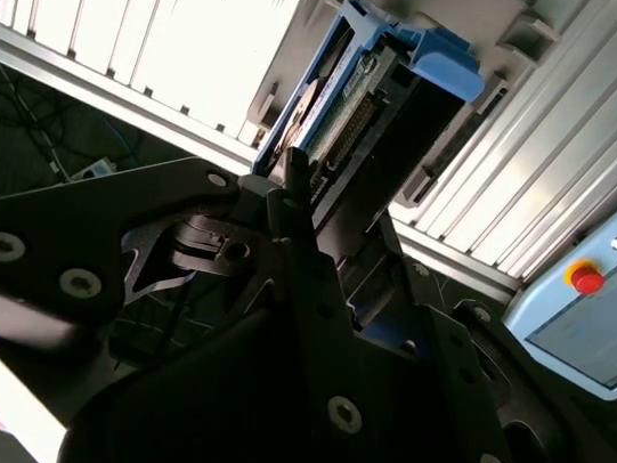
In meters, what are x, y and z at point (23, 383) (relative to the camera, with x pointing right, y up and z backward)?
(-0.041, -0.022, -0.062)

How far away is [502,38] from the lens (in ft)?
1.336

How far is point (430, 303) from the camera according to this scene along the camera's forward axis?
11.4cm

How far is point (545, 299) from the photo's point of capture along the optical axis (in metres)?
0.530

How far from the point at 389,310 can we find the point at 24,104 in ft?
4.955

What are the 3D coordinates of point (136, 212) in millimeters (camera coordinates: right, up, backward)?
(-34, 4, -88)

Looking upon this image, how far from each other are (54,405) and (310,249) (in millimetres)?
58

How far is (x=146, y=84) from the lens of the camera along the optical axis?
0.442 meters

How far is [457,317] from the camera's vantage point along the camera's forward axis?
12.5cm

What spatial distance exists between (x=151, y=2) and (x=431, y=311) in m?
0.414

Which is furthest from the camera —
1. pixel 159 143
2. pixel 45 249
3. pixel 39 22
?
pixel 159 143

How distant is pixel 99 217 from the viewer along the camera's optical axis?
0.270 ft

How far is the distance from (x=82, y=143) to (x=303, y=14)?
1179 millimetres

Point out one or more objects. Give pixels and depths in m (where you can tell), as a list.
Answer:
- disk (367, 97)
- red button (587, 278): 0.492 m

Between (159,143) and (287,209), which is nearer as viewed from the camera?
(287,209)

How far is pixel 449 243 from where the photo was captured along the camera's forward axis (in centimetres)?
53.4

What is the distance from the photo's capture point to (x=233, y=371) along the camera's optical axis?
0.243ft

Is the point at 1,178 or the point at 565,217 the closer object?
the point at 565,217
